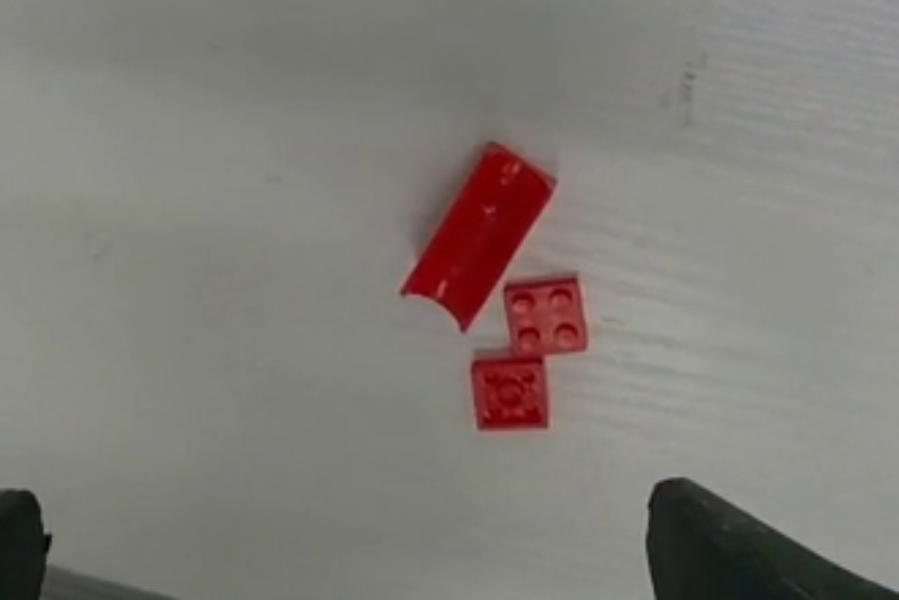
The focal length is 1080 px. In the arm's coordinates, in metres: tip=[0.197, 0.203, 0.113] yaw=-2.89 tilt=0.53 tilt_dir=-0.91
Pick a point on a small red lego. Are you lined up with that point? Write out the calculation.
Small red lego: at (548, 323)
Spot straight below the gripper: (446, 317)
Offset right in the image ≈ 0.021 m
Offset up in the image ≈ -0.004 m
Image right, in the arm's axes = (cos(yaw), sin(yaw)) = (cos(-2.89), sin(-2.89)) = (-0.969, -0.249)
Image up, in the arm's axes = (-sin(yaw), cos(yaw)) = (0.249, -0.969)
Move = offset right × image right + offset up × image up = 0.021 × (-0.969, -0.249) + (-0.004) × (0.249, -0.969) = (-0.021, -0.001) m
Target = tip + move = (0.197, 0.203) + (-0.021, -0.001) = (0.176, 0.202) m
Length of the move = √((-0.021)² + (-0.001)²) = 0.021 m
Lined up (within 0.02 m)? 0.021 ≥ 0.02, so no
